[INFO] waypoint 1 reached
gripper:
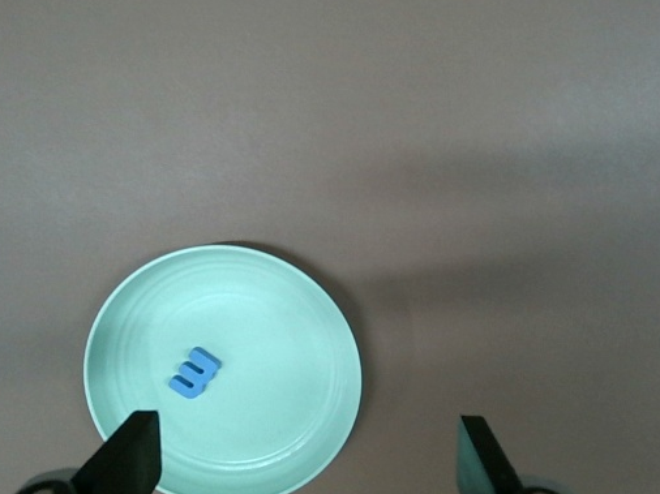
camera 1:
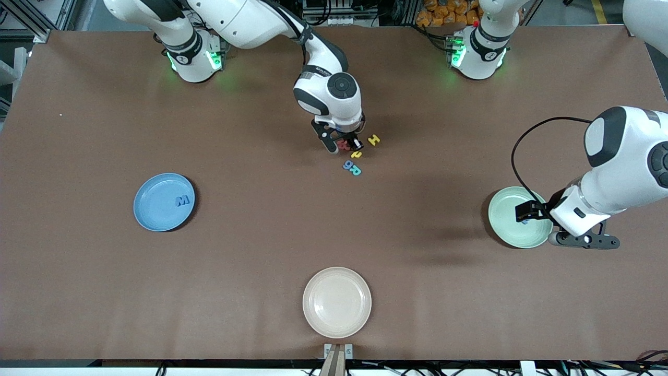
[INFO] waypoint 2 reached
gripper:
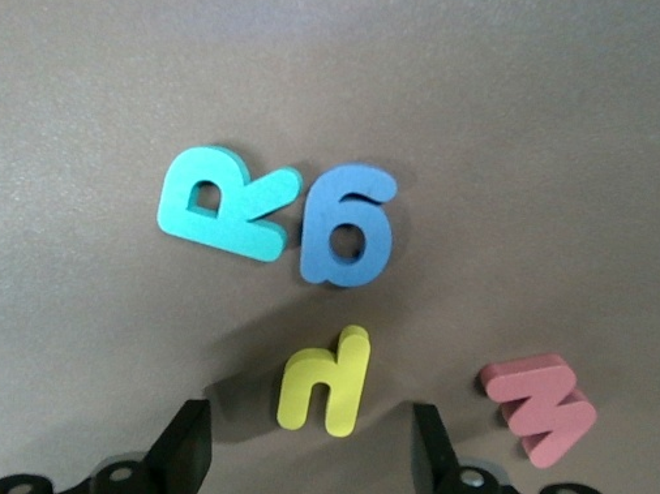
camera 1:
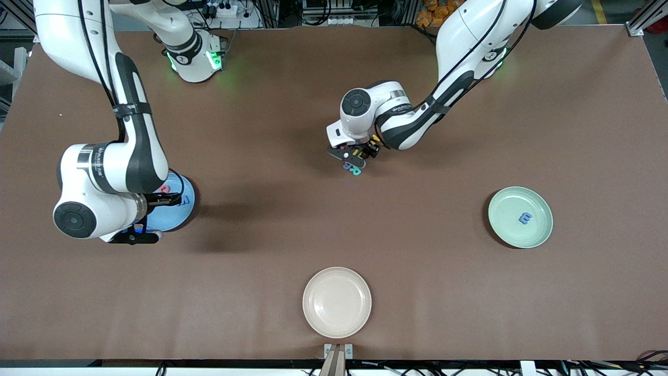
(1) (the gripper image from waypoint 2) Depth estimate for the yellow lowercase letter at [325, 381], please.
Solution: Somewhere near 0.145 m.
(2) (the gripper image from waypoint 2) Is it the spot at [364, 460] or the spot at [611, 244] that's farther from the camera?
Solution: The farther one is the spot at [364, 460].
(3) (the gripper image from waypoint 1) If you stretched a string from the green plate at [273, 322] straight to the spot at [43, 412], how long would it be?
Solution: approx 0.197 m
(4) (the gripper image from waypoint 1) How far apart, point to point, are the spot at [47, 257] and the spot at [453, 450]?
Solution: Straight line: 0.346 m.
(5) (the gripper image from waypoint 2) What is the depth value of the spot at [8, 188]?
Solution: Estimated at 0.140 m.
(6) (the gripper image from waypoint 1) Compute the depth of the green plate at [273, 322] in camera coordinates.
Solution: It's about 0.380 m away.
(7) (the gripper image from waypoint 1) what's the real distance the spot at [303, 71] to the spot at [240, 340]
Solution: About 0.203 m.
